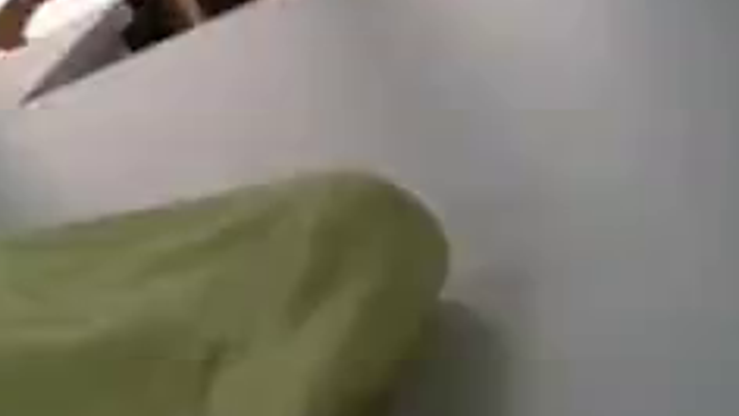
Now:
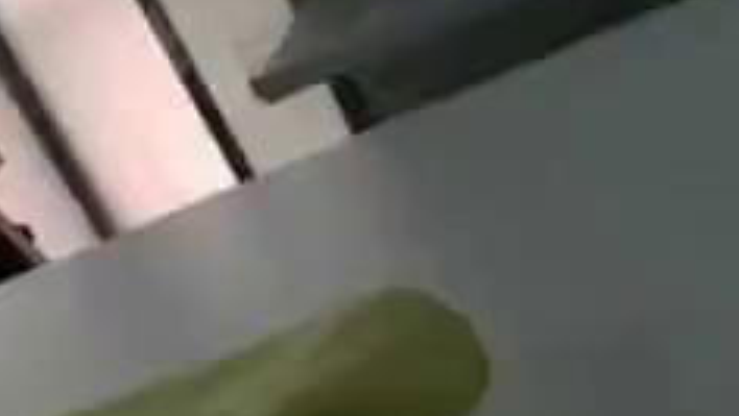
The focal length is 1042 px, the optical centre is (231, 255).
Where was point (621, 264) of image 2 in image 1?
out of view
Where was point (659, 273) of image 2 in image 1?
out of view
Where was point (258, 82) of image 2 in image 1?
out of view
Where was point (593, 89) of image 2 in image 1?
out of view
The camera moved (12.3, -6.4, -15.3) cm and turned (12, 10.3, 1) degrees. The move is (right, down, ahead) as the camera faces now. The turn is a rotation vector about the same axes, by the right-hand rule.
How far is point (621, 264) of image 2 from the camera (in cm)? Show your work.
Match in image 1: out of view, so can't triangulate
Depth ≈ 39.1 cm
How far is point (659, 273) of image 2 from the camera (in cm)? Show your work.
Match in image 1: out of view, so can't triangulate
Depth ≈ 37.2 cm
